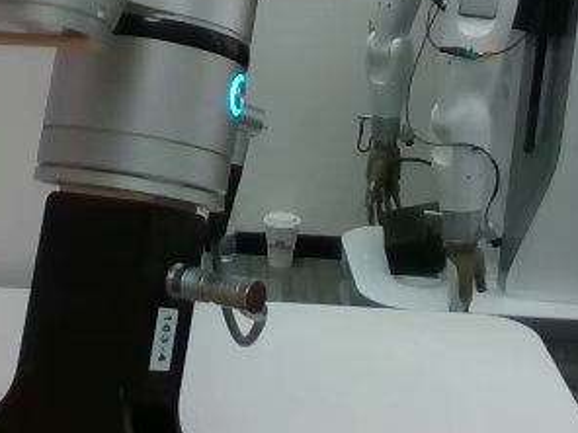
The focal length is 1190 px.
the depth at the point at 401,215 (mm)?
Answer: 2120 mm
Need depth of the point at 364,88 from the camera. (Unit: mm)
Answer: 2674 mm
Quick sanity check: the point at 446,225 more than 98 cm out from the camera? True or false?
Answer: true
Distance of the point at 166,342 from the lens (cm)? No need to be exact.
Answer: 32 cm
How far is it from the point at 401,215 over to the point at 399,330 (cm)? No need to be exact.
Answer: 144 cm
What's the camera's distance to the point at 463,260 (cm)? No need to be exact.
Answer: 182 cm
